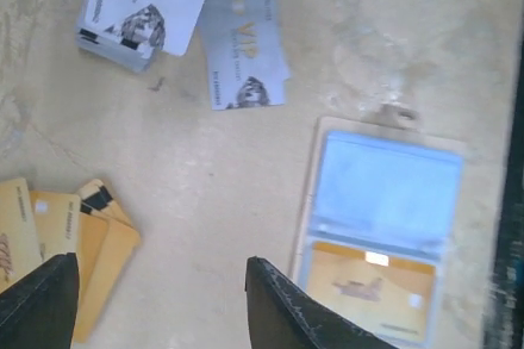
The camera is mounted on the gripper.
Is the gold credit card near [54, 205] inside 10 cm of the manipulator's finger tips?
no
